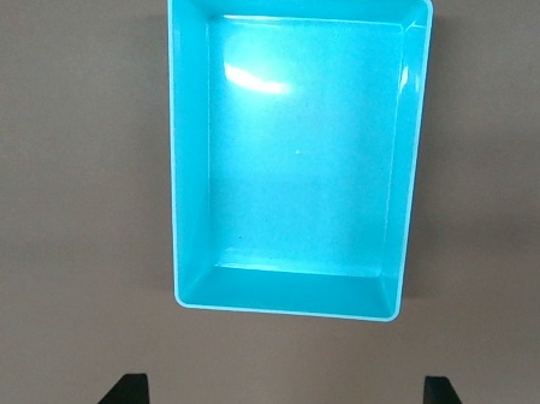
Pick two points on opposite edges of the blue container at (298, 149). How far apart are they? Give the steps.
Physical size ≈ 24.5 cm
Edge pixels: (171, 148), (416, 158)
Size in the image = sqrt((416 - 171)^2 + (158 - 148)^2) = 245 px
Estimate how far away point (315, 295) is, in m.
0.540
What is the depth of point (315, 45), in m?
0.523
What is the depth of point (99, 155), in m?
0.566
